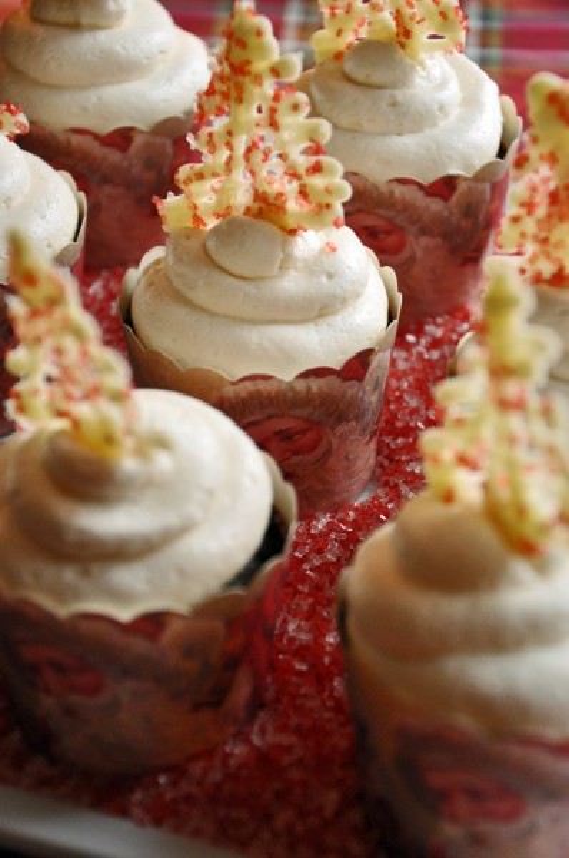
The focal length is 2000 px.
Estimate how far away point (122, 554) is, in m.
0.431
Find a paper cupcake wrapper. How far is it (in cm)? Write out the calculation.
Pixel: (293, 409)
Edges: (127, 346), (376, 441)
Size in pixels = sqrt((376 - 127)^2 + (441 - 346)^2) = 267 px
Physical size ≈ 6.8 cm
Depth = focal length * physical size / size in pixels = 2000 * 6.8 / 267 = 50.9 cm
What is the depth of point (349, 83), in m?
0.573
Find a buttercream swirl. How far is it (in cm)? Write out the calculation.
Pixel: (260, 306)
Edges: (132, 309), (386, 301)
Size in pixels = sqrt((386 - 132)^2 + (309 - 301)^2) = 254 px
Physical size ≈ 6.4 cm
Depth = focal length * physical size / size in pixels = 2000 * 6.4 / 254 = 50.4 cm
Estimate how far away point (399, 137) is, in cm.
56.4
